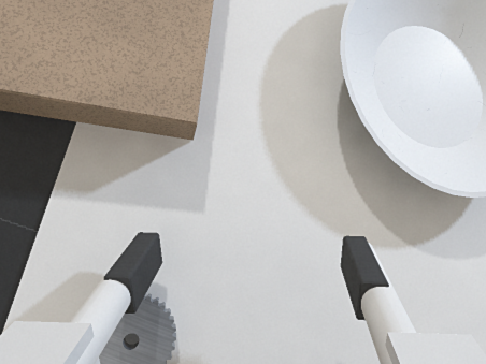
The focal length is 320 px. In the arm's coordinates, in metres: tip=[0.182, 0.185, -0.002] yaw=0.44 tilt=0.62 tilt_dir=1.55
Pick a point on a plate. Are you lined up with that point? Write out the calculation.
Plate: at (442, 77)
Where the gripper would land if it went straight down: (239, 248)
Offset right in the image ≈ 0.137 m
Offset up in the image ≈ 0.115 m
Image right, in the arm's axes = (cos(yaw), sin(yaw)) = (cos(0.44), sin(0.44)) = (0.905, 0.426)
Image up, in the arm's axes = (-sin(yaw), cos(yaw)) = (-0.426, 0.905)
Move = offset right × image right + offset up × image up = 0.137 × (0.905, 0.426) + 0.115 × (-0.426, 0.905) = (0.075, 0.162) m
Target = tip + move = (0.182, 0.185) + (0.075, 0.162) = (0.257, 0.347) m
Distance to move = √(0.075² + 0.162²) = 0.179 m
Lined up (within 0.02 m)? 0.179 ≥ 0.02, so no
